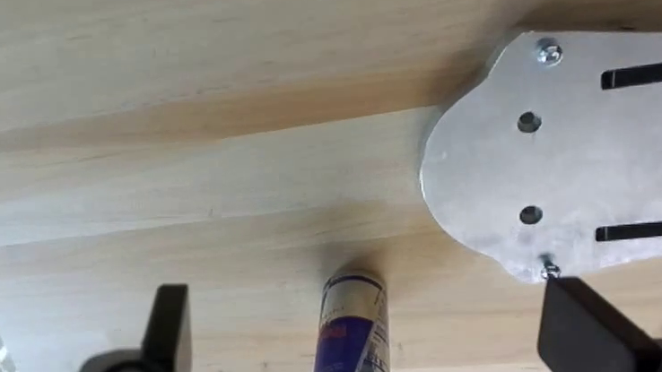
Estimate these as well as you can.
Compute the depth of the surface at (341, 81) in camera coordinates. (Unit: m) Digits only.
0.463
Say the depth of the surface at (157, 282). (Unit: m) Digits only.
0.549
Compute the depth of the surface at (622, 359) in camera coordinates. (Unit: m) Digits only.
0.131
Calculate the distance from the surface at (196, 194) to the surface at (143, 73). (Unit: m) Digits only.
0.102
